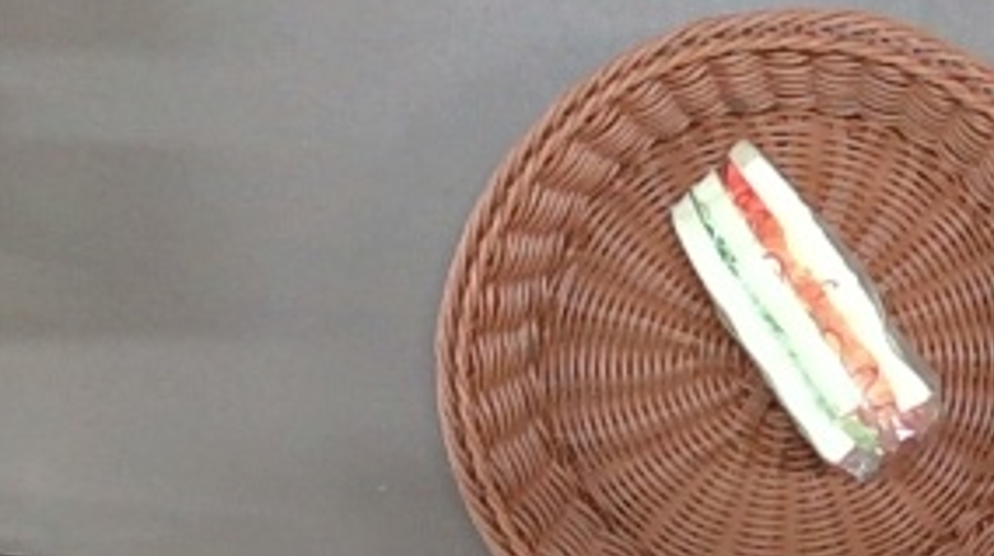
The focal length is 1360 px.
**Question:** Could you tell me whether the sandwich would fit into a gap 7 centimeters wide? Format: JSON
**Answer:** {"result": true}

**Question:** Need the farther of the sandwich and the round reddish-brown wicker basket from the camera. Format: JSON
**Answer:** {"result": "round reddish-brown wicker basket"}

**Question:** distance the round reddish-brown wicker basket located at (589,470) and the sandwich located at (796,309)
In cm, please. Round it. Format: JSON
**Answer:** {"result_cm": 15}

